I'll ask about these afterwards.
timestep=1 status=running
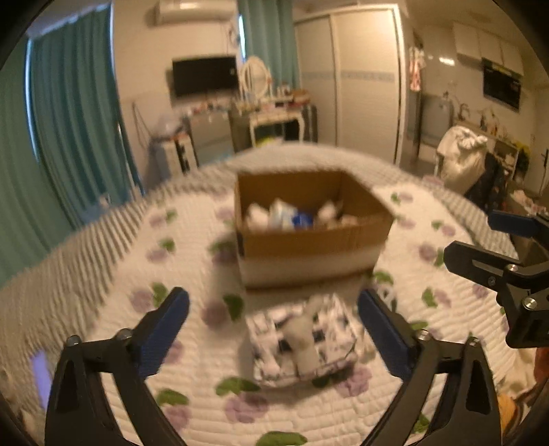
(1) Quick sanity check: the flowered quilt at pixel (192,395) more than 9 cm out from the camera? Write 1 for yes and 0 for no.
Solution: 1
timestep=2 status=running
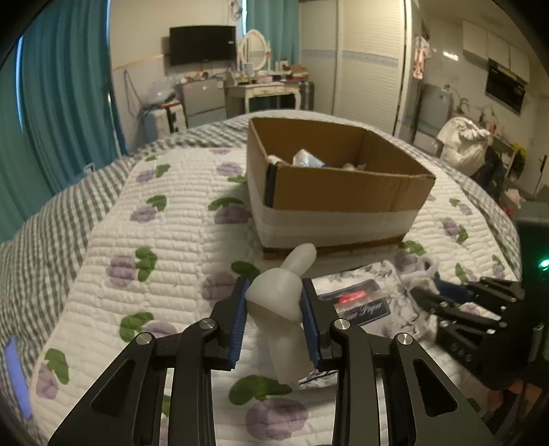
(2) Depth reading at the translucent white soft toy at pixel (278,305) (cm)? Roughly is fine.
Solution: 10 cm.
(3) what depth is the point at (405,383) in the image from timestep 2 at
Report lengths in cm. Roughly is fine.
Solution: 4 cm.
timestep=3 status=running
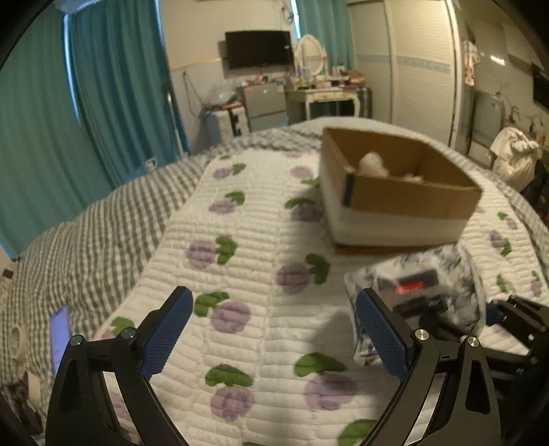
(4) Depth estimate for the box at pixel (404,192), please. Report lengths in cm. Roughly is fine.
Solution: 18 cm.
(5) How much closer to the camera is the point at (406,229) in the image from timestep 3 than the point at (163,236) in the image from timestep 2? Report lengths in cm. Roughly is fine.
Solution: 4 cm.
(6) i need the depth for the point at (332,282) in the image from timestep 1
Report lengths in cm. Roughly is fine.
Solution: 31 cm.
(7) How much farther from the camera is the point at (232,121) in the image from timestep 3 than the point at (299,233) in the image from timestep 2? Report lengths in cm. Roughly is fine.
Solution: 137 cm.
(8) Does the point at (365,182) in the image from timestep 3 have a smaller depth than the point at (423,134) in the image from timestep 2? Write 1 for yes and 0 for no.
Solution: 1
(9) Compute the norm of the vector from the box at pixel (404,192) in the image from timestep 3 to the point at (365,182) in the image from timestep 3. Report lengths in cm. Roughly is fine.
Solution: 5 cm.
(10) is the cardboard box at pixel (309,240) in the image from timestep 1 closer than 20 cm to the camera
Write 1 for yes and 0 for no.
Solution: 0
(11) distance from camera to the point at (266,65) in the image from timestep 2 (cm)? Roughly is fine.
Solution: 194 cm.
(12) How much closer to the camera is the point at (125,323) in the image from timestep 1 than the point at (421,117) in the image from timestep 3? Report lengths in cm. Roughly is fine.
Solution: 141 cm.
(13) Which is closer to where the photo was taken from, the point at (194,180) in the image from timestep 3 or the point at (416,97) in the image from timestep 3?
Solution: The point at (194,180) in the image from timestep 3.
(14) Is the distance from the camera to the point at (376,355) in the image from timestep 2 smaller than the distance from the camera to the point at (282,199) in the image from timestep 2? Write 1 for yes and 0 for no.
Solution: 1
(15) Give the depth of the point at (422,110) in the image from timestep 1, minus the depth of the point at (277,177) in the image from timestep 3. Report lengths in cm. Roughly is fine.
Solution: 179 cm.
